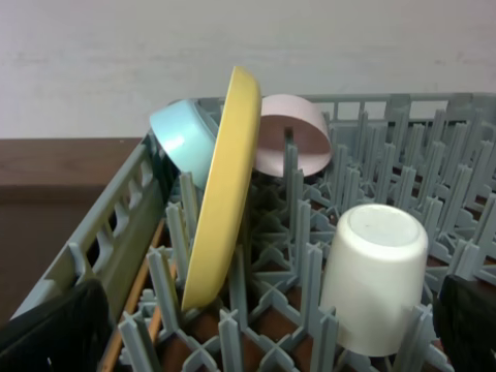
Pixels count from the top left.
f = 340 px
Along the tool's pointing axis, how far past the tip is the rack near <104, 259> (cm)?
approximately 13.7 centimeters
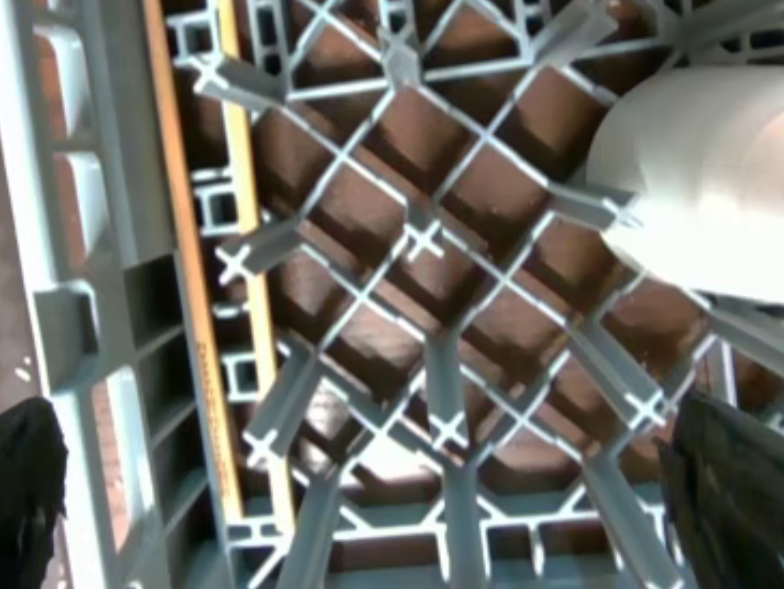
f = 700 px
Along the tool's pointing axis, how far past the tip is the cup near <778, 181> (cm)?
approximately 8.1 centimeters
